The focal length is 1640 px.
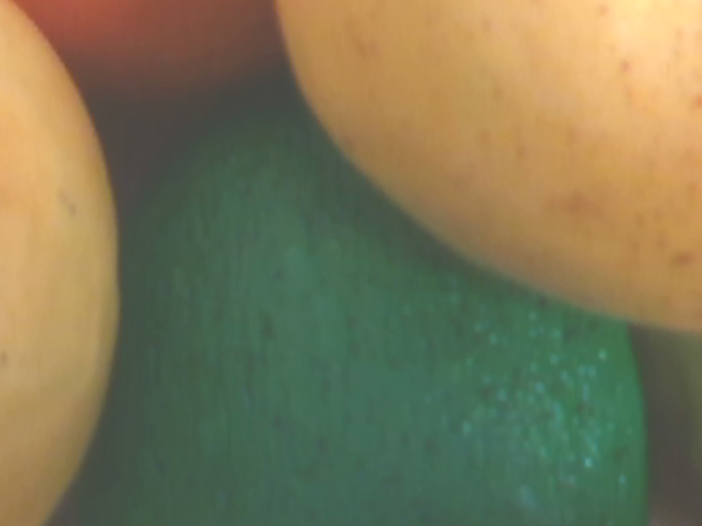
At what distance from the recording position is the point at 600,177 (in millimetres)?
132

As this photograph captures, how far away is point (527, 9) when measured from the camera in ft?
0.426

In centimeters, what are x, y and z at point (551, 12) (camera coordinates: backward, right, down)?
(-12.9, 1.6, -1.9)

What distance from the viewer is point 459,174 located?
0.458 ft

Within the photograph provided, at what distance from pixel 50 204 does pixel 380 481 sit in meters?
0.041

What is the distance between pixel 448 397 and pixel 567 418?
0.013 metres

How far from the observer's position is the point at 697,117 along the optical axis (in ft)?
0.421

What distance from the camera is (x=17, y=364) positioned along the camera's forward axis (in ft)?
0.480

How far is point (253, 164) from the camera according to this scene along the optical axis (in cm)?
16.8

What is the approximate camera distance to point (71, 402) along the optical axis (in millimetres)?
154

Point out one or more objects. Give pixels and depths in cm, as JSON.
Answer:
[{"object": "dark green lime", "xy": [340, 470], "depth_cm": 16.0}]

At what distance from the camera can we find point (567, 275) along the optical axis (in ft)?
0.469

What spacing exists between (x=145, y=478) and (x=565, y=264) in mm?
52

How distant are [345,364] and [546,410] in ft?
0.067

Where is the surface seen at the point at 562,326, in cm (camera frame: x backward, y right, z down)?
(-16.4, 2.1, 0.6)
